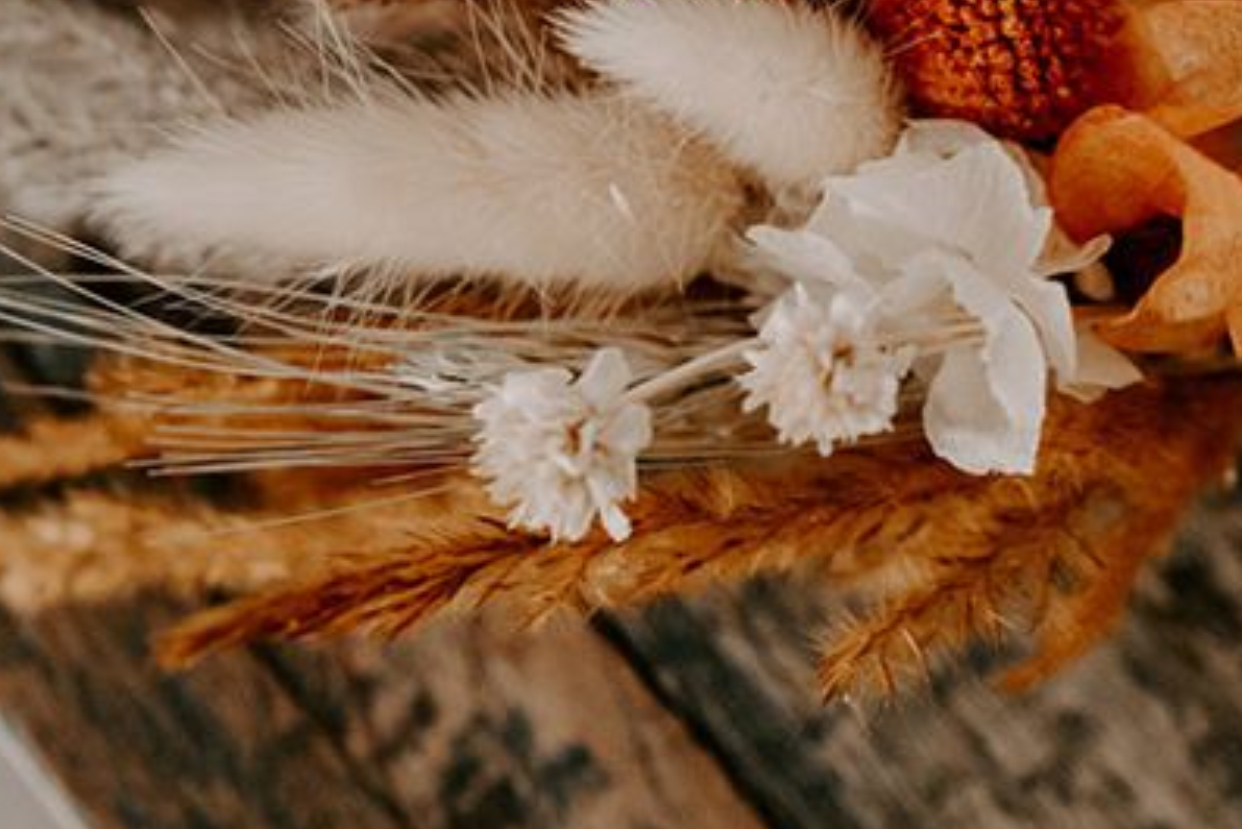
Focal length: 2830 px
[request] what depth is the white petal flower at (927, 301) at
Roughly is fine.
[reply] 22 centimeters.
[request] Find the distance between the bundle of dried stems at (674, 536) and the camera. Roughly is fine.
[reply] 22 centimeters.
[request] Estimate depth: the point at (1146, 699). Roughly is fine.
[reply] 27 centimeters.
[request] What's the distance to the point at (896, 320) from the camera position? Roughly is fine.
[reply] 21 centimeters.
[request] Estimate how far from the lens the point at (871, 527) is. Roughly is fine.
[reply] 23 centimeters.
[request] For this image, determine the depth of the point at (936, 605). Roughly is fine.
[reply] 22 centimeters.
